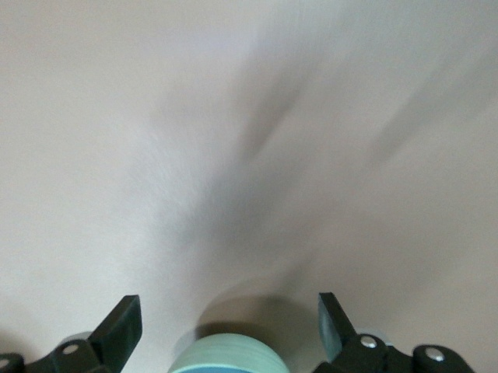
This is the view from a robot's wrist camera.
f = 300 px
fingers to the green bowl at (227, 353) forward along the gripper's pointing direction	8.9 centimeters
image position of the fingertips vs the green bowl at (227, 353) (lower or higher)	higher
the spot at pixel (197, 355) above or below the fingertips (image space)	below
